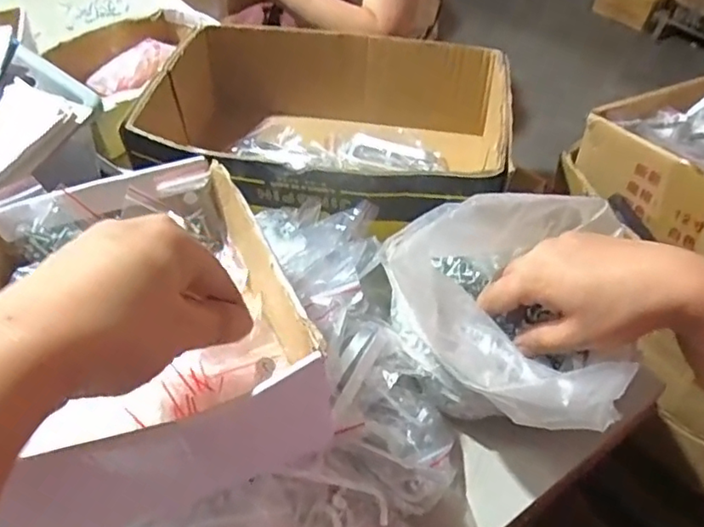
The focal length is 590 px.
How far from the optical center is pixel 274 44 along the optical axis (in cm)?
66.3

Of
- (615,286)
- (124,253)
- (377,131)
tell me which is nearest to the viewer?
(124,253)

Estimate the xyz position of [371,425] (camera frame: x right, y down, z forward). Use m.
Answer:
(0.014, 0.111, 0.405)

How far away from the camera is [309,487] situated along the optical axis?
1.221 ft

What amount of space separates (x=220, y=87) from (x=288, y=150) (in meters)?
0.122

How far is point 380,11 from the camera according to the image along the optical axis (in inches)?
37.53

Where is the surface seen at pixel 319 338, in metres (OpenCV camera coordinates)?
(-0.015, 0.035, 0.275)

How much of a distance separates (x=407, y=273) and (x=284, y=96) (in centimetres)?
40.4

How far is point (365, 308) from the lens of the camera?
1.615 feet

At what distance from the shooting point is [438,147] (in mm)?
676

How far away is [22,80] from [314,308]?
288 millimetres

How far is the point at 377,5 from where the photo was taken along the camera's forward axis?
95.0 cm

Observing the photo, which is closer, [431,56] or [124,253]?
[124,253]

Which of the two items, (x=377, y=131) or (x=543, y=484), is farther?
(x=377, y=131)

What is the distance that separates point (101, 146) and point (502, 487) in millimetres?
524

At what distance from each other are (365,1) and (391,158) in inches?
17.46

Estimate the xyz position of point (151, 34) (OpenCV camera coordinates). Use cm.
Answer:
(-26.5, -30.3, 78.2)

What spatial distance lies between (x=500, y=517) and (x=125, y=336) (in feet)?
0.984

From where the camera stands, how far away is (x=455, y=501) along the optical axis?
0.407 meters

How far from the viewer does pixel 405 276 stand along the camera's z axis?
0.377m

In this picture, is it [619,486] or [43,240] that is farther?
[619,486]

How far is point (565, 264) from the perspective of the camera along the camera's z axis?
1.186 feet

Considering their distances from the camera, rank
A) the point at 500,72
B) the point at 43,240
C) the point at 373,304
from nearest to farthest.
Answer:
the point at 43,240
the point at 373,304
the point at 500,72
